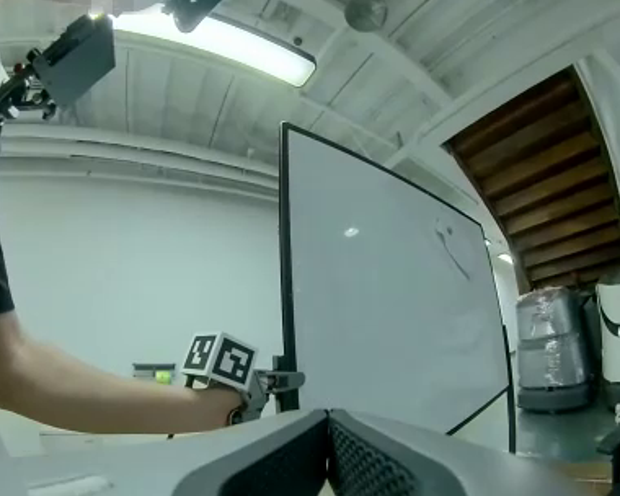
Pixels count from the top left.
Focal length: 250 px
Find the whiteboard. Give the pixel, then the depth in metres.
(x=377, y=315), 0.56m
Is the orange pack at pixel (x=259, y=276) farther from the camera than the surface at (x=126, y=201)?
can't see any orange pack
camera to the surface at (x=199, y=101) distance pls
1.72m
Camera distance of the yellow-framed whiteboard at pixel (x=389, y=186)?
no yellow-framed whiteboard in this image
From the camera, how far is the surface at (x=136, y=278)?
1.70m
